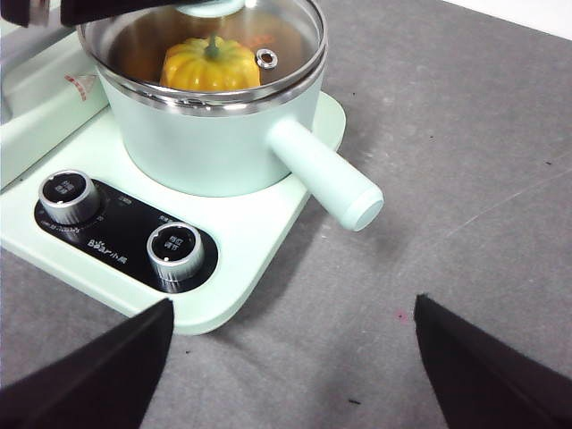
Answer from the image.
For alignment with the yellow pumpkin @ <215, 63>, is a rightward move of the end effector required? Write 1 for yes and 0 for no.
0
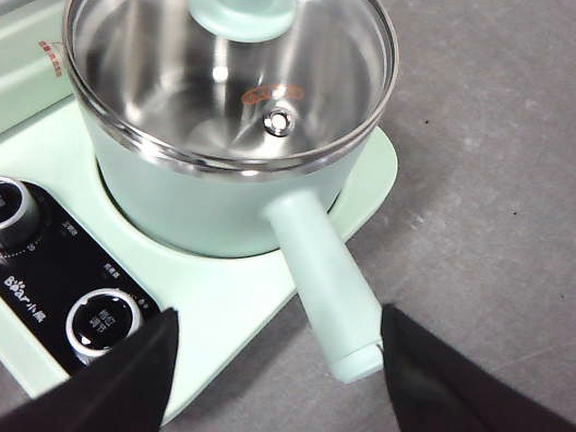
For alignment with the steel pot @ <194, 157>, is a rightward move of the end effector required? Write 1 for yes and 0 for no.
0
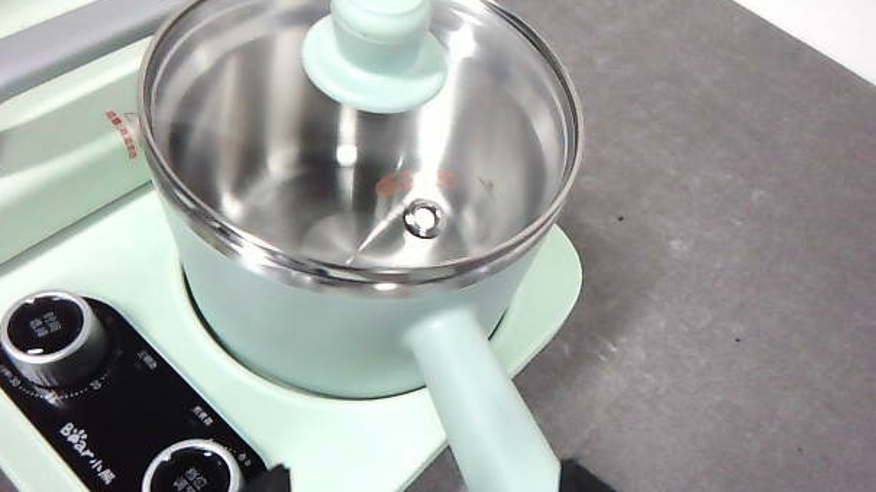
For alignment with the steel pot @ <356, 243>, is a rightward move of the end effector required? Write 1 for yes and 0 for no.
0
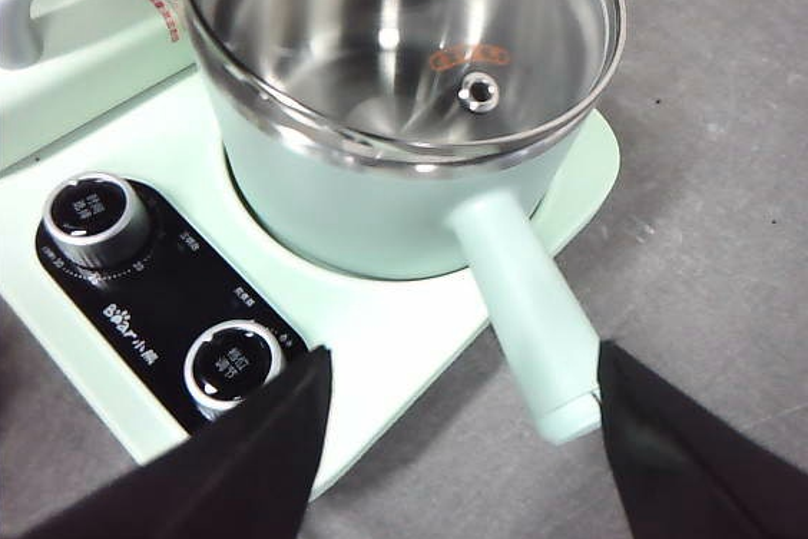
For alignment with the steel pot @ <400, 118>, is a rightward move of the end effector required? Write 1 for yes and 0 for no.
0
